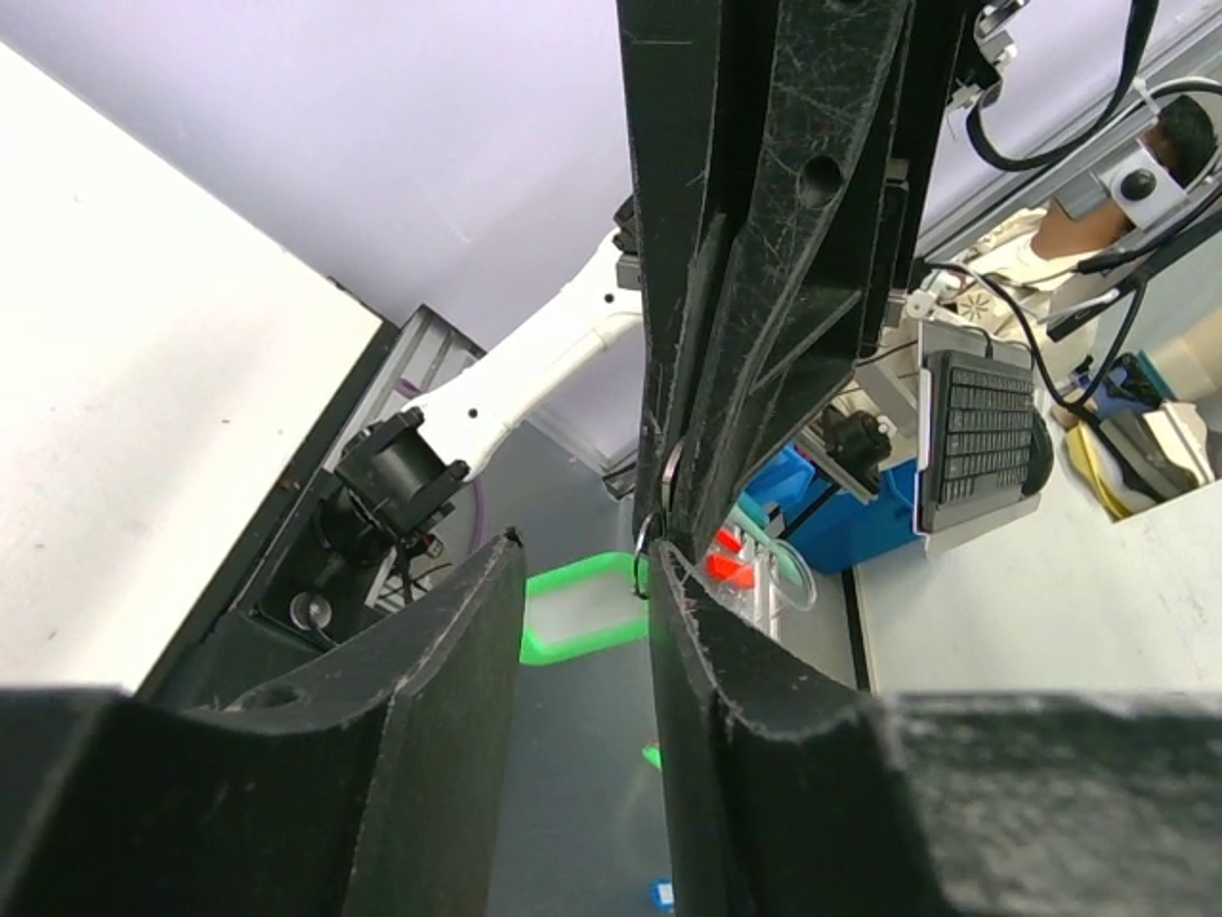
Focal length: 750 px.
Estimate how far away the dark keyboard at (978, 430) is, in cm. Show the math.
Physical size: about 13.9 cm
Endpoints: (972, 516), (984, 358)
Apparent size = sqrt((984 - 972)^2 + (516 - 358)^2) = 158 px
Depth = focal length * physical size / apparent size = 750 * 13.9 / 158 = 66.0 cm
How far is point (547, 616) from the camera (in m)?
0.161
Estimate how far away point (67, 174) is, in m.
0.596
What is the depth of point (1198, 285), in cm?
258.5
